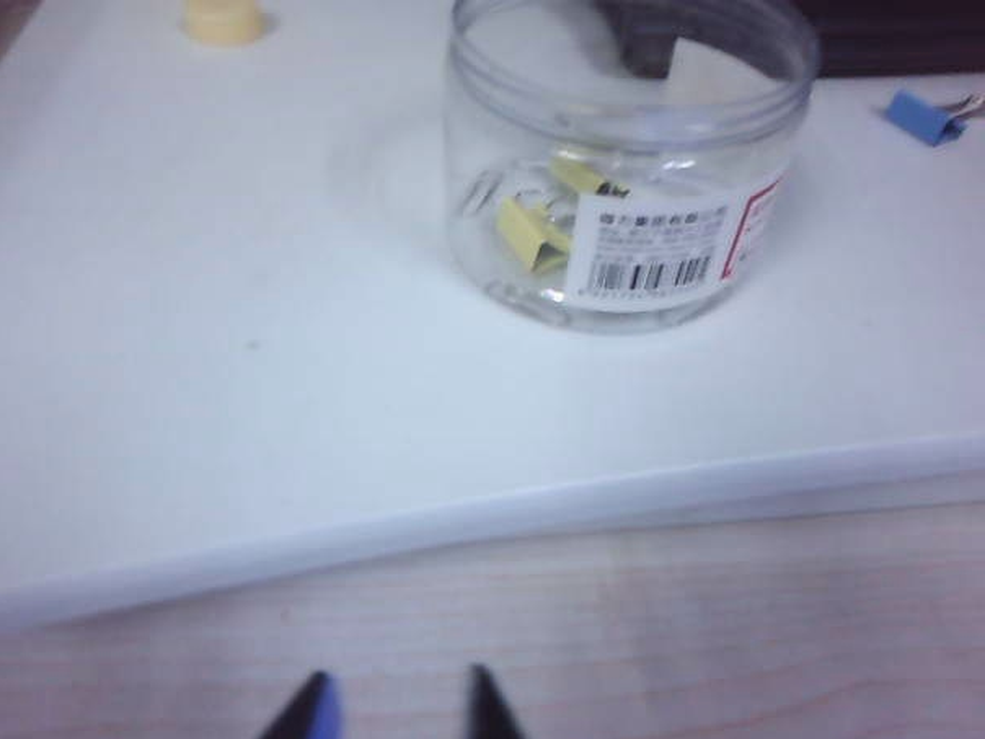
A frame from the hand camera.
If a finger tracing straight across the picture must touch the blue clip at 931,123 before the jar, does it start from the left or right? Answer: right
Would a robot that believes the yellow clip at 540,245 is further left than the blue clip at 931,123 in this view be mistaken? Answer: no
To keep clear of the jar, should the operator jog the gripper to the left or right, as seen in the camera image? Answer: left
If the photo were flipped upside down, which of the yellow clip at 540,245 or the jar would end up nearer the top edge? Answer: the yellow clip
